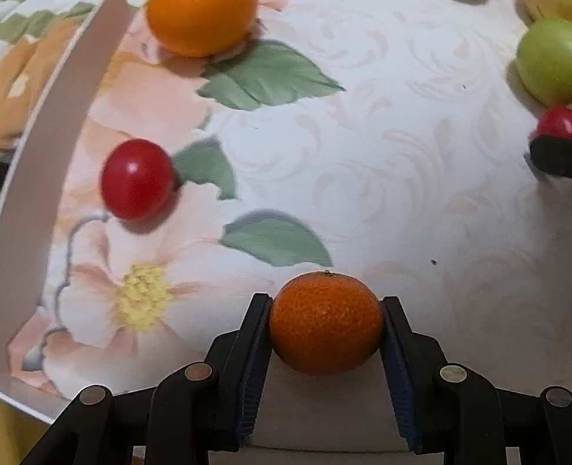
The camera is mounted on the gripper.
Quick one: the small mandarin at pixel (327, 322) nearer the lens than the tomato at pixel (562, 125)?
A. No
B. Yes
B. Yes
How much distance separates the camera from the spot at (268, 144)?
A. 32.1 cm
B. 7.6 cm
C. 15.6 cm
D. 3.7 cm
C. 15.6 cm
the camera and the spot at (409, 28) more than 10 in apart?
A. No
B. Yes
A. No
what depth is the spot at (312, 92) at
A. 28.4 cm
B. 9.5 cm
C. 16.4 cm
C. 16.4 cm
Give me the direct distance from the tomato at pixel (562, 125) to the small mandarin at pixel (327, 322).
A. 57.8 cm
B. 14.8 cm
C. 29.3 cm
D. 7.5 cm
B. 14.8 cm
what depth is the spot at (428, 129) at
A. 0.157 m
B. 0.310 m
A. 0.157 m
